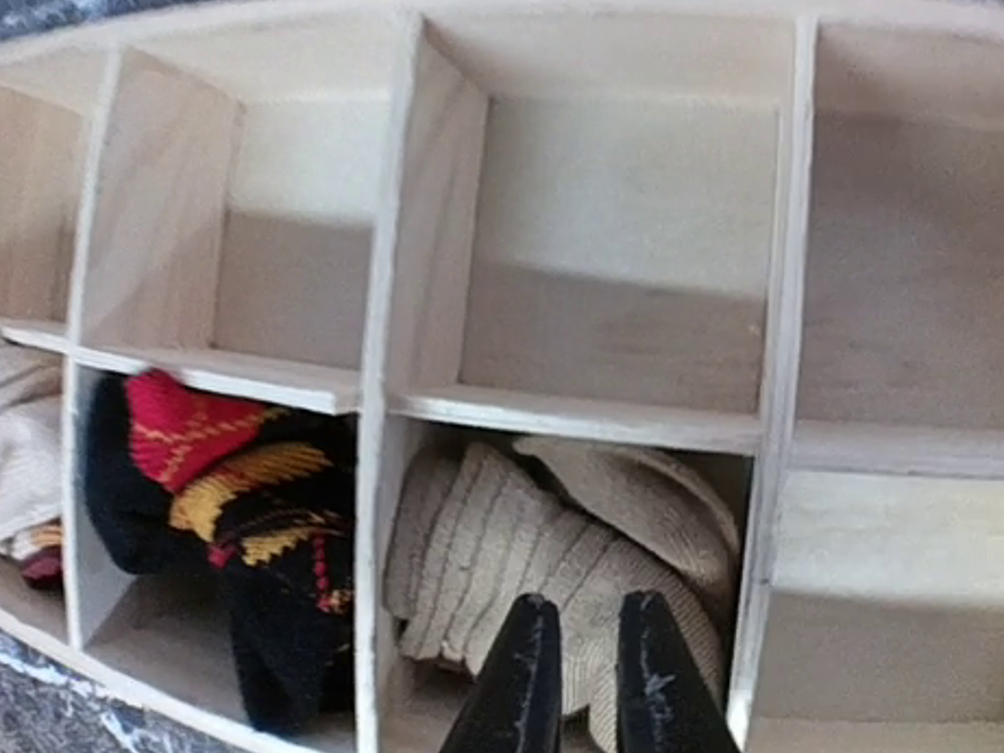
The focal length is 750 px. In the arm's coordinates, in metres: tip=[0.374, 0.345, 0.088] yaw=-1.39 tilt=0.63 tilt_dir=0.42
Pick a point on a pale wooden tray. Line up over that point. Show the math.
Pale wooden tray: pixel (867, 249)
Where the gripper would land: (622, 590)
Gap right in the image ~ 0.054 m
Gap up in the image ~ 0.068 m
Image right, in the arm's axes = (cos(yaw), sin(yaw)) = (cos(-1.39), sin(-1.39)) = (0.180, -0.984)
Image up, in the arm's axes = (-sin(yaw), cos(yaw)) = (0.984, 0.180)
Move = gap right * image right + gap up * image up = 0.054 * (0.180, -0.984) + 0.068 * (0.984, 0.180) = (0.077, -0.041) m
Target = tip + move = (0.374, 0.345) + (0.077, -0.041) = (0.451, 0.304) m
Distance to move = sqrt(0.077**2 + (-0.041)**2) = 0.087 m
Lined up to begin with (within 0.02 m)? 0.087 >= 0.02, so no
